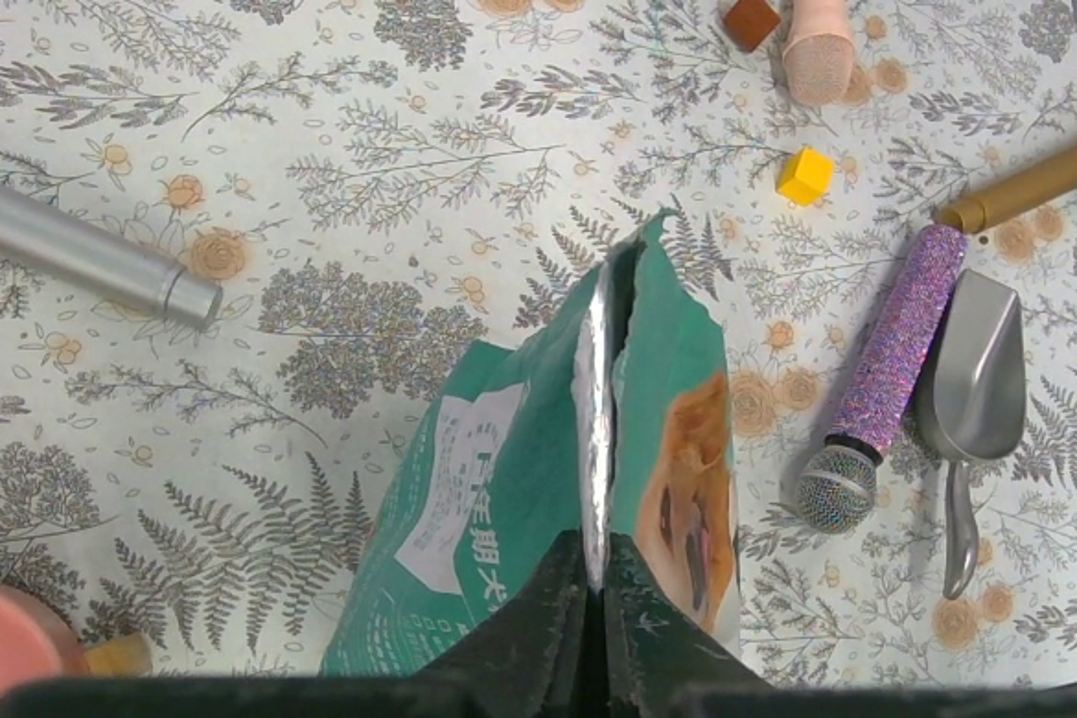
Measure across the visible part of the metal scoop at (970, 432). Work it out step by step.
Physical size ≈ 22.3 cm
Edge pixels: (970, 271), (970, 582)
Size in pixels = 582 - 271 = 311 px
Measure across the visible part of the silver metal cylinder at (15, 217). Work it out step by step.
Physical size ≈ 3.0 cm
Edge pixels: (0, 253), (25, 197)
Size in pixels = √((25 - 0)² + (253 - 197)²) = 61 px
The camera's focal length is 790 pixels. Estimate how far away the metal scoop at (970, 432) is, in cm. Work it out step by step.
Depth = focal length × physical size / size in pixels = 790 × 22.3 / 311 = 56.6 cm
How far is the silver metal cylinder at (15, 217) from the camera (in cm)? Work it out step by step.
Depth = focal length × physical size / size in pixels = 790 × 3.0 / 61 = 38.9 cm
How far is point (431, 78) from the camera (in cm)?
48.8
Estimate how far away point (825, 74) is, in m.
0.55
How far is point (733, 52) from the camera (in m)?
0.56
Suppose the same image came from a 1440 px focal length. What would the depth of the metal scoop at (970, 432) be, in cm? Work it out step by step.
Depth = focal length × physical size / size in pixels = 1440 × 22.3 / 311 = 103.3 cm
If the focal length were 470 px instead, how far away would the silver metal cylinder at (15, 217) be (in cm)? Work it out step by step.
Depth = focal length × physical size / size in pixels = 470 × 3.0 / 61 = 23.1 cm
